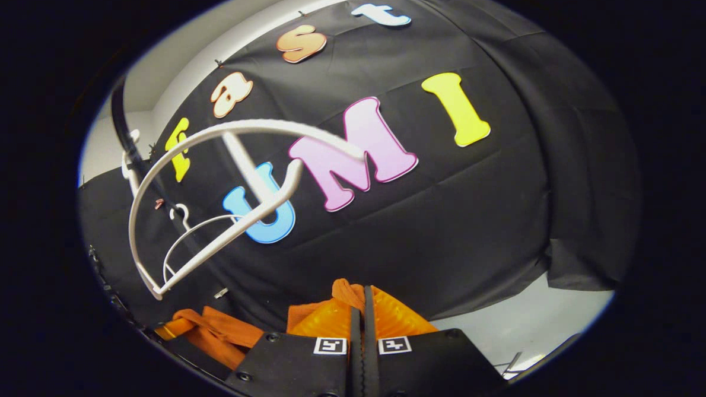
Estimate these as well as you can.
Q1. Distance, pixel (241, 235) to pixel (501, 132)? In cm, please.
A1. Around 111.0 cm, point to point.

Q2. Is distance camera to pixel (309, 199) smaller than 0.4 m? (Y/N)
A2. N.

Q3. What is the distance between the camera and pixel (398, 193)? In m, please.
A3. Maybe 0.577 m.

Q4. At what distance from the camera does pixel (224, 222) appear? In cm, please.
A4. It's roughly 73.3 cm from the lens.

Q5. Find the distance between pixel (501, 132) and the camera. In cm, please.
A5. 47.8 cm from the camera.

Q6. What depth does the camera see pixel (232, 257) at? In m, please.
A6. 0.743 m.

